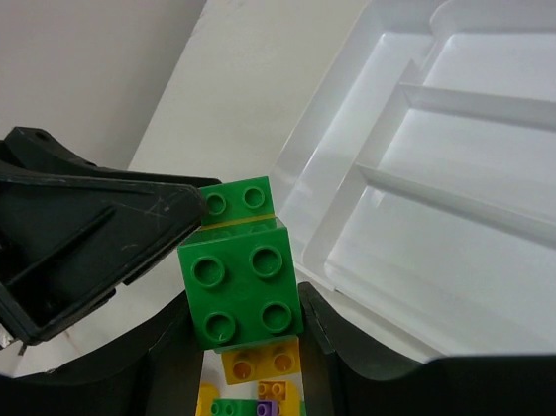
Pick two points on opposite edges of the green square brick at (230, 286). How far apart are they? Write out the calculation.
Real size ≈ 3.3 cm
Edges: (187, 294), (295, 275)
Size in pixels = sqrt((295 - 187)^2 + (294 - 275)^2) = 110 px
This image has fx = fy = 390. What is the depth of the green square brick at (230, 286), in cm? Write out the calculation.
Depth = focal length * real size / size in pixels = 390 * 3.3 / 110 = 11.7 cm
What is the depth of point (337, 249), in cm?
36.0
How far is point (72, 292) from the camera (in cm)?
15.4
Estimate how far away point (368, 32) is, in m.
0.397
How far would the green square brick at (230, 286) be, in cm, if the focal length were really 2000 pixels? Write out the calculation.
Depth = focal length * real size / size in pixels = 2000 * 3.3 / 110 = 60.0 cm
